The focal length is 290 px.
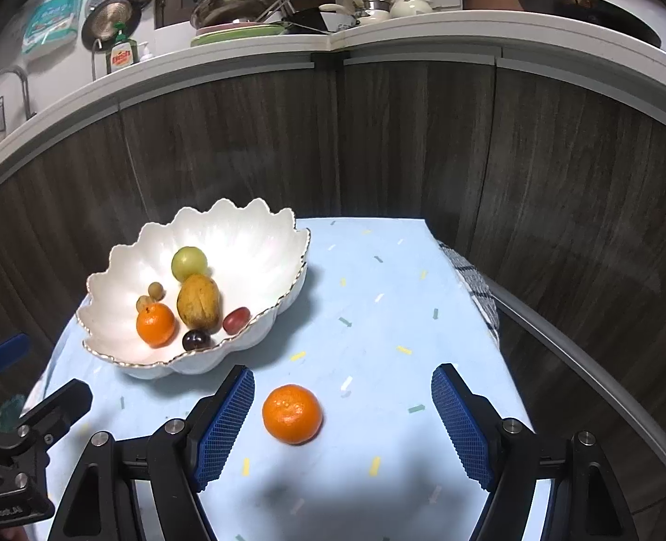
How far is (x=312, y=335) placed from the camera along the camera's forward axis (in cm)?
27.3

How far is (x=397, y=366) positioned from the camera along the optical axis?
0.777ft

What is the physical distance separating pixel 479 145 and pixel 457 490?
385mm

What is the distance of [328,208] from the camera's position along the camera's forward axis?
70.9cm

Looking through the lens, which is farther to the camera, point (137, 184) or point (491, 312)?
point (137, 184)

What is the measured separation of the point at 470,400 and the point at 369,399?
0.484ft

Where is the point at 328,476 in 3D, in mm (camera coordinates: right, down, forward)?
(-5, 144, 164)

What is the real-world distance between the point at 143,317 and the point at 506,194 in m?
0.45

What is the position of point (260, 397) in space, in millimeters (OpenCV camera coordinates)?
(-63, 107, 221)

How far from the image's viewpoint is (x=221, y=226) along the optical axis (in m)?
0.39

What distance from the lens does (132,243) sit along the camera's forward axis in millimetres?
479

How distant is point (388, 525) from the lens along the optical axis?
0.426ft

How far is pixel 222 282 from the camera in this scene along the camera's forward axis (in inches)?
13.43

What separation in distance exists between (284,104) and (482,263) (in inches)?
18.85

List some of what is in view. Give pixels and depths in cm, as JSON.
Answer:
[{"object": "light-blue tablecloth", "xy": [384, 296], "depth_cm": 31.0}, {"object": "round orange mandarin", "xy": [292, 413], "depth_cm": 17.7}]

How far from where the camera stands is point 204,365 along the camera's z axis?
0.20 metres

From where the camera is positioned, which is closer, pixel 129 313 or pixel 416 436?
pixel 416 436

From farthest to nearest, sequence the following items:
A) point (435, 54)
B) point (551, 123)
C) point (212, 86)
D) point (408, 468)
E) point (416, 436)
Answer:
point (212, 86) > point (435, 54) > point (551, 123) > point (416, 436) > point (408, 468)
